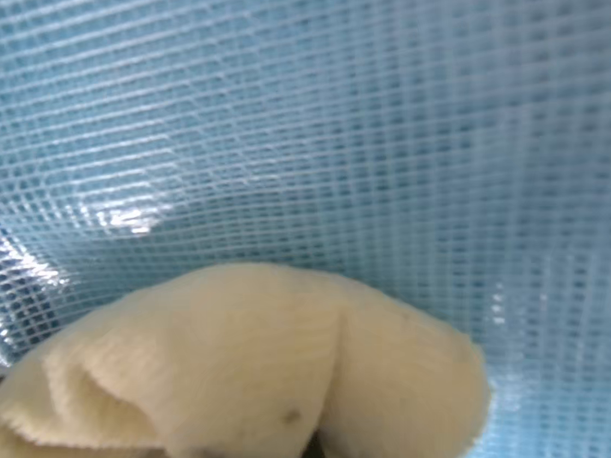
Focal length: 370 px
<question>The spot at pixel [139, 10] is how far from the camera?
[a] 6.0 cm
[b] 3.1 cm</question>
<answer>a</answer>
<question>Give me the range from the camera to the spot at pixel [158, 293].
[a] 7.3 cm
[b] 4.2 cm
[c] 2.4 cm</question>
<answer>a</answer>
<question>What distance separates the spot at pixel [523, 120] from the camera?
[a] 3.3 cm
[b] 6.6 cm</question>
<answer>b</answer>
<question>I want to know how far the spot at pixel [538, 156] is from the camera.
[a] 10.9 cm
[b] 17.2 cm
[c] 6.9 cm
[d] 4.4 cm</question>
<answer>c</answer>
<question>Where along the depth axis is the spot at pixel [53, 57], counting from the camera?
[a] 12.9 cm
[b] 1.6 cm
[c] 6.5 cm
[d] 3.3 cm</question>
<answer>c</answer>
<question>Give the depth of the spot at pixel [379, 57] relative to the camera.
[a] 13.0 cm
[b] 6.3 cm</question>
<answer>b</answer>
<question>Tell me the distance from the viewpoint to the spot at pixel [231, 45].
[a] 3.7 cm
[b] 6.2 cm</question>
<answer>b</answer>
